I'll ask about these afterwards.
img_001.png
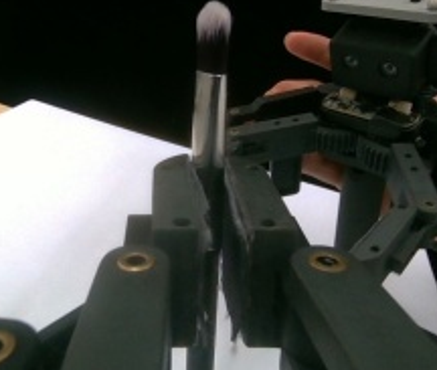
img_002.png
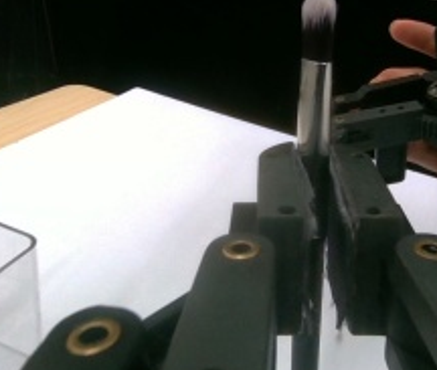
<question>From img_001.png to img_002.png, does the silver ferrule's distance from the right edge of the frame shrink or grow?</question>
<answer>Shrink.</answer>
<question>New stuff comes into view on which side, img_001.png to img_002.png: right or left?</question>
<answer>Left.</answer>
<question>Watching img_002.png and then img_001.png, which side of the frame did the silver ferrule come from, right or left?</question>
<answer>Right.</answer>
